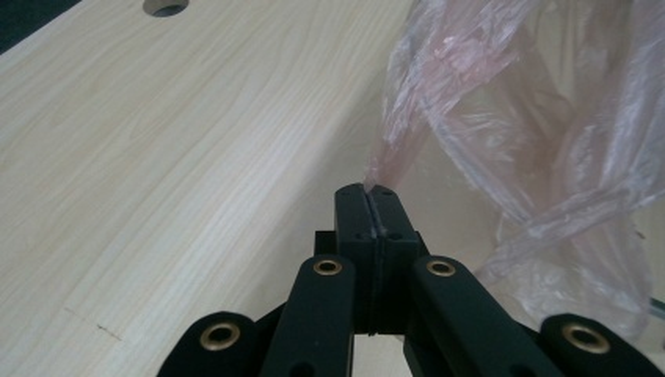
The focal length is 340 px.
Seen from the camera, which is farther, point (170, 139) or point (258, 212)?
point (170, 139)

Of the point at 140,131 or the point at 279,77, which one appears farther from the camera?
the point at 279,77

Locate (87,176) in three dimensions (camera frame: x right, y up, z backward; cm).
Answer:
(-19.5, 1.0, -26.9)

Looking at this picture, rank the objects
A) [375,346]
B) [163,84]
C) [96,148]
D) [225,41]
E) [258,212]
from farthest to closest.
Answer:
[225,41]
[163,84]
[96,148]
[258,212]
[375,346]

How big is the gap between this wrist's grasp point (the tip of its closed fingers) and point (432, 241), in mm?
151

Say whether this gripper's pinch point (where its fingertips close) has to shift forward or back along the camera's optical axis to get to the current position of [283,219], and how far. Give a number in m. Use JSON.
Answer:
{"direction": "forward", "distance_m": 0.139}

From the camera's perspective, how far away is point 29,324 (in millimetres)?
215

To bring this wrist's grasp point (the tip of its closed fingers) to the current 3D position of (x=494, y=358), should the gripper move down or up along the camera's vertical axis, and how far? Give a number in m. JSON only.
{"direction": "down", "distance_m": 0.017}

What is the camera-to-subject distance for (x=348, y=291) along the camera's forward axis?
0.065 metres

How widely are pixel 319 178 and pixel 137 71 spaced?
0.701 ft

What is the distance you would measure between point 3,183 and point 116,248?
11.7cm

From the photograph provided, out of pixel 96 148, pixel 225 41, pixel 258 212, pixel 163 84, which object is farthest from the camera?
pixel 225 41

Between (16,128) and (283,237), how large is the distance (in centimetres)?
25.7

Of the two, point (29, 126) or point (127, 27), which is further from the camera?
point (127, 27)

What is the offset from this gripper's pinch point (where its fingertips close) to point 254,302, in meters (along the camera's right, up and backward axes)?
(-0.061, -0.067, -0.110)

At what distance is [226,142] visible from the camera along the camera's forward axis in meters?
0.286

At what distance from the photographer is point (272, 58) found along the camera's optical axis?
0.336m

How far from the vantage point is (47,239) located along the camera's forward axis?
0.798ft

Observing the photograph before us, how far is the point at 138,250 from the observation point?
0.787 ft

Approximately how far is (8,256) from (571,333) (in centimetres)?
32.2

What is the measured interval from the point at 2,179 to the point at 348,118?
0.282m

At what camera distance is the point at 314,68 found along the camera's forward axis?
33.0 centimetres

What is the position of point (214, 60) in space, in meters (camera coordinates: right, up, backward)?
(-0.117, 0.126, -0.334)

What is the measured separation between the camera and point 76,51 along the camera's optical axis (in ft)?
1.114

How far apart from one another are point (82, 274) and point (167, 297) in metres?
0.063

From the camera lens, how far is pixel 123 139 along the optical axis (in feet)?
0.941

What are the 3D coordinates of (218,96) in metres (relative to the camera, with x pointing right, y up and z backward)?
(-0.104, 0.084, -0.311)
